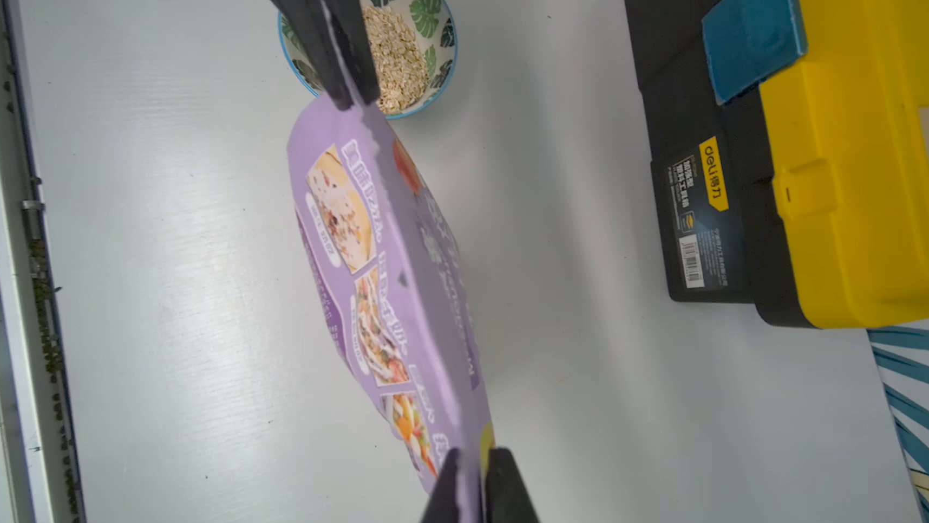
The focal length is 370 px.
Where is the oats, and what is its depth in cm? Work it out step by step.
Pixel: (398, 63)
Opposite edges: (390, 9), (406, 108)
Span in the image = sqrt((406 - 390)^2 + (108 - 9)^2) = 100 px
Real span: about 8.3 cm
Depth = focal length * real span / span in the image = 370 * 8.3 / 100 = 30.7 cm
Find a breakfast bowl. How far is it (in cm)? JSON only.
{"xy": [429, 8], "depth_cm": 27.9}
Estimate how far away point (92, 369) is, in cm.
24.7
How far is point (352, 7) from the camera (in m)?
0.090
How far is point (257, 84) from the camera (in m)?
0.291
